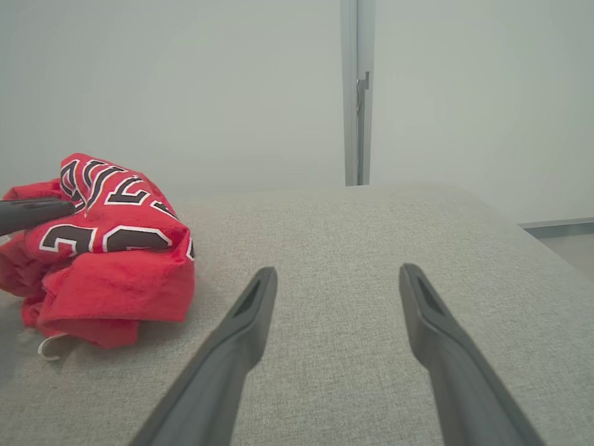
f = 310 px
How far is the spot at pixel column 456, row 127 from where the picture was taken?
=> 74.3 cm
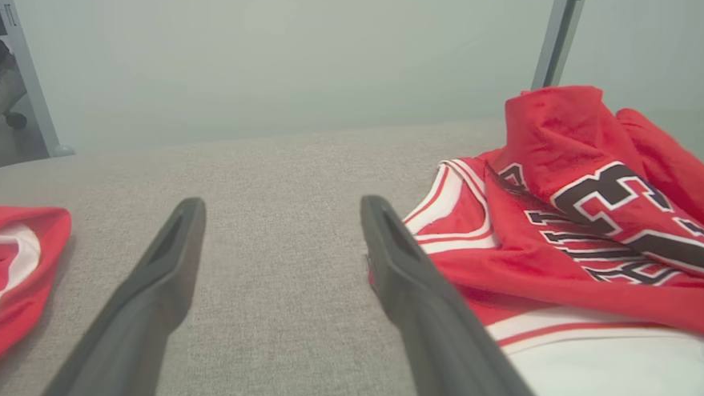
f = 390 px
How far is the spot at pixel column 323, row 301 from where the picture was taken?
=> 24.5 cm
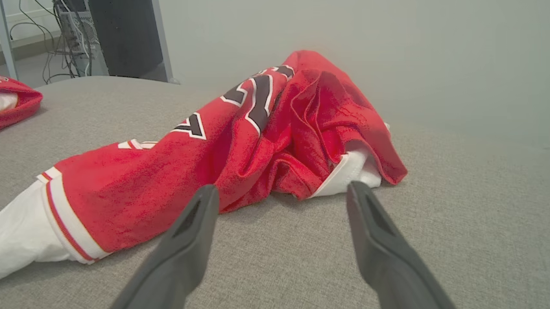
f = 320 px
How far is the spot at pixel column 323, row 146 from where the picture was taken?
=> 26.5 cm
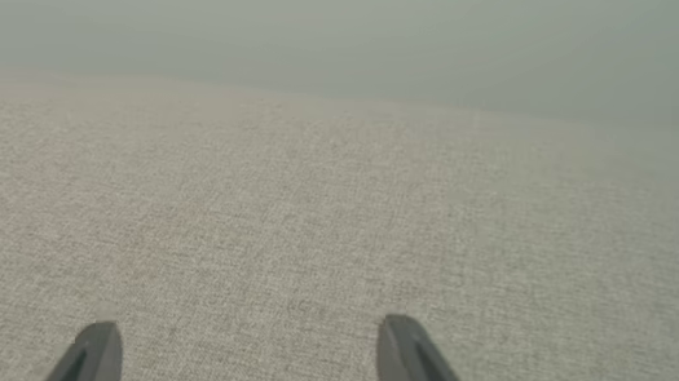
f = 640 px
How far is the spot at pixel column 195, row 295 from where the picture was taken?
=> 20.0 cm
